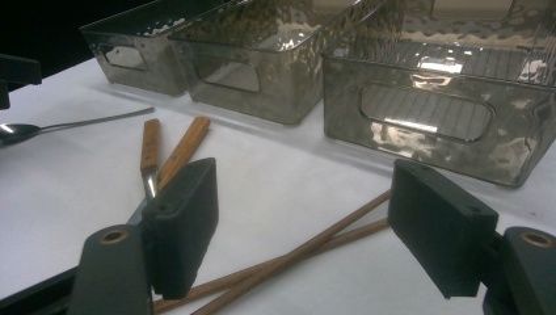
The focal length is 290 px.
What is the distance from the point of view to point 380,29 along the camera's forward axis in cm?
32.1

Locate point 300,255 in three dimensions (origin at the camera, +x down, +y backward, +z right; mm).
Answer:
(60, -175, 14)

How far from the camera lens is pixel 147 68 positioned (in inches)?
13.73

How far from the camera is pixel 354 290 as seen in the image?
0.518ft

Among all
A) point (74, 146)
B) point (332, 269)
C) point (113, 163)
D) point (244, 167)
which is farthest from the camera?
point (74, 146)

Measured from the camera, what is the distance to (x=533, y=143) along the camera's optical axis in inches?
6.70

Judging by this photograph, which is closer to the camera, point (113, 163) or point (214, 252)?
point (214, 252)

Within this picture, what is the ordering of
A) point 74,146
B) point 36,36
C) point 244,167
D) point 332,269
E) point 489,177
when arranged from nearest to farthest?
point 332,269, point 489,177, point 244,167, point 74,146, point 36,36

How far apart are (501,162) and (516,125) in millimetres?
29

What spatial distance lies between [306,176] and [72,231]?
182mm

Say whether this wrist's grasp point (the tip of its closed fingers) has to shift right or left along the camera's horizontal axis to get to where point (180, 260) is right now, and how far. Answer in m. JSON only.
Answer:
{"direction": "left", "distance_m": 0.032}

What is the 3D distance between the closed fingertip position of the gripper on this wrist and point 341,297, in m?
0.087

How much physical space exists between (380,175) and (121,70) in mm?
357

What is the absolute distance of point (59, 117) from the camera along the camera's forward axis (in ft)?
1.161

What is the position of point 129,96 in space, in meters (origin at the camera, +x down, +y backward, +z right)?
(-0.081, -0.378, -0.198)

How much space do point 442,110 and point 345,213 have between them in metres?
0.094

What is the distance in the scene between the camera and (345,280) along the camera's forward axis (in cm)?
16.3

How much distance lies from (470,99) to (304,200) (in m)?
0.125

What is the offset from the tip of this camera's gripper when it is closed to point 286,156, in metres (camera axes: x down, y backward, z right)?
(-0.007, -0.138, -0.001)

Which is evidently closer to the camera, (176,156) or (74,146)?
(176,156)

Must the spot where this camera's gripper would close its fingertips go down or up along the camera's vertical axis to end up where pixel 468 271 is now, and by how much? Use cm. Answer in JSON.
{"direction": "down", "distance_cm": 2.1}

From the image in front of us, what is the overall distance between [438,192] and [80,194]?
271 mm

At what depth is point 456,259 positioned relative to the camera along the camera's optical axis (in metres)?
0.069

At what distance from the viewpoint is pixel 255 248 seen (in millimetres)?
185

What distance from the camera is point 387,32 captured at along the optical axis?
0.343 m

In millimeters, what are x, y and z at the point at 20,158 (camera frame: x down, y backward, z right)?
(1, -295, -268)

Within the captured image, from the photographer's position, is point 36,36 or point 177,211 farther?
point 36,36
